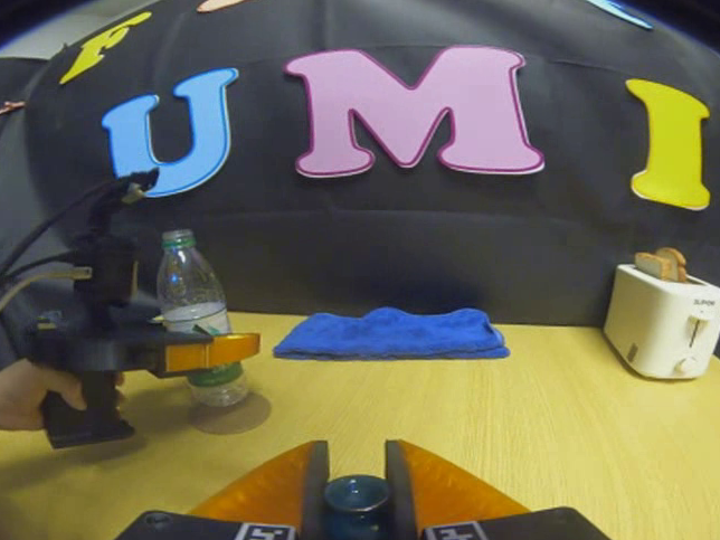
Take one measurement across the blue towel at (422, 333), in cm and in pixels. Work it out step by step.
Actual size ≈ 34.2 cm
Edges: (290, 333), (500, 333)
Size in the image = 500 - 290 = 210 px
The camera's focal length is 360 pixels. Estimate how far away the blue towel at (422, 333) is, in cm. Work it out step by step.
Distance = focal length × actual size / size in the image = 360 × 34.2 / 210 = 58.6 cm
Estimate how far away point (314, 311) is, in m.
0.677
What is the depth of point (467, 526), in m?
0.069
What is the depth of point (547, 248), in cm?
52.0
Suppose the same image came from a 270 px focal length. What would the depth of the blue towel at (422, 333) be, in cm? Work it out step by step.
Distance = focal length × actual size / size in the image = 270 × 34.2 / 210 = 44.0 cm
